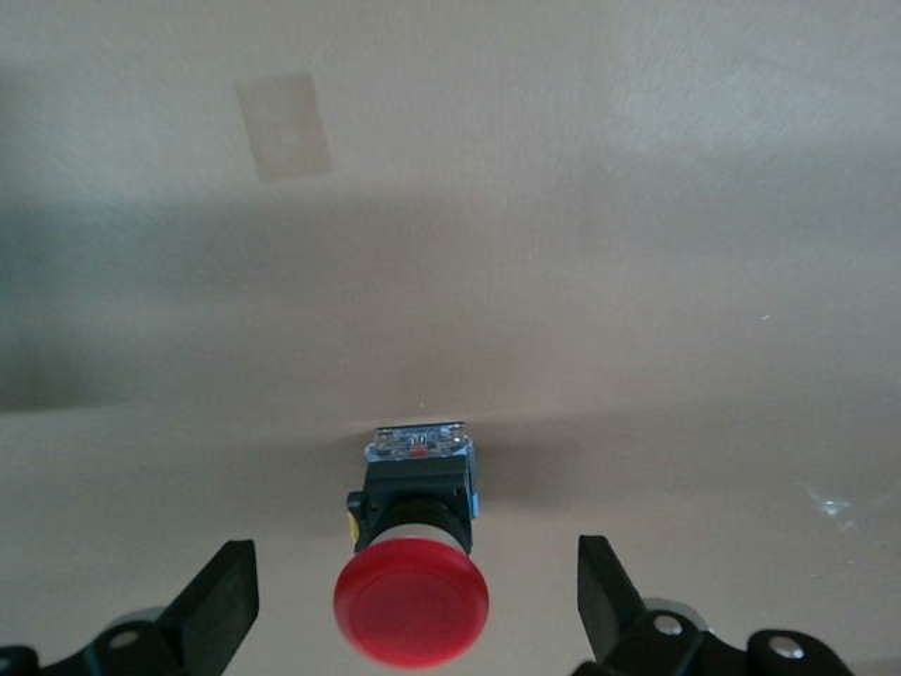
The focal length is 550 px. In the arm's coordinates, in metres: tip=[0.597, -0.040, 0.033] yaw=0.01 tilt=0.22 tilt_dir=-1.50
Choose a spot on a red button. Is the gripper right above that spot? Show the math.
Red button: at (413, 578)
Where the gripper would land: (420, 550)
Error right in the picture ~ 0.000 m
Error up in the picture ~ 0.014 m (as if seen from straight overhead; perspective puts the point's pixel below the landing spot)
Picture right, in the arm's axes = (cos(yaw), sin(yaw)) = (cos(0.01), sin(0.01)) = (1.000, 0.010)
Picture up, in the arm's axes = (-sin(yaw), cos(yaw)) = (-0.010, 1.000)
Move = error right * picture right + error up * picture up = 0.000 * (1.000, 0.010) + 0.014 * (-0.010, 1.000) = (0.000, 0.014) m
New position = tip + move = (0.597, -0.040) + (0.000, 0.014) = (0.597, -0.026) m
Distance to move = sqrt(0.000**2 + 0.014**2) = 0.014 m
Lined up (within 0.02 m)? 0.014 < 0.02, so yes
